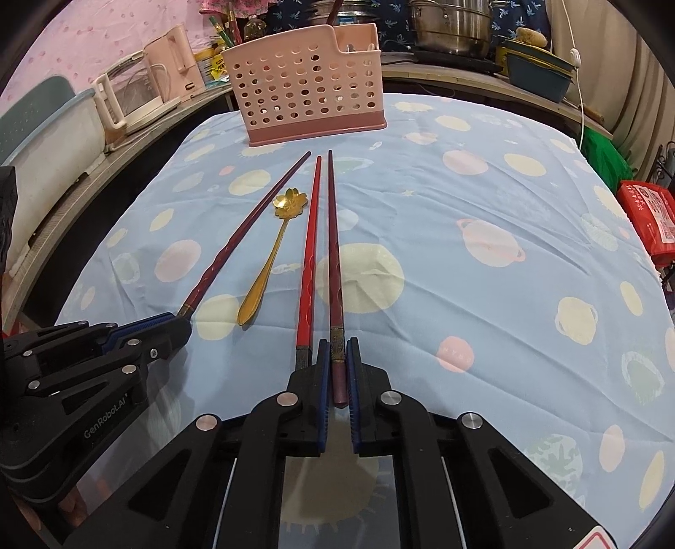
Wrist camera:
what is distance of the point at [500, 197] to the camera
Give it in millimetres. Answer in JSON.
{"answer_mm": 183}
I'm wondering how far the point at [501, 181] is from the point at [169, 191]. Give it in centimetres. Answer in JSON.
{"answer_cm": 38.2}
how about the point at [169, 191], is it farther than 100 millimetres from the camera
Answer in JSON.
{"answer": true}
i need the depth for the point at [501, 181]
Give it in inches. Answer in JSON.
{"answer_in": 7.7}
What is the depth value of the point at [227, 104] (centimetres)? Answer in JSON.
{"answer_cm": 56.2}
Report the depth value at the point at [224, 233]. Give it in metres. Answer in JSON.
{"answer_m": 0.198}
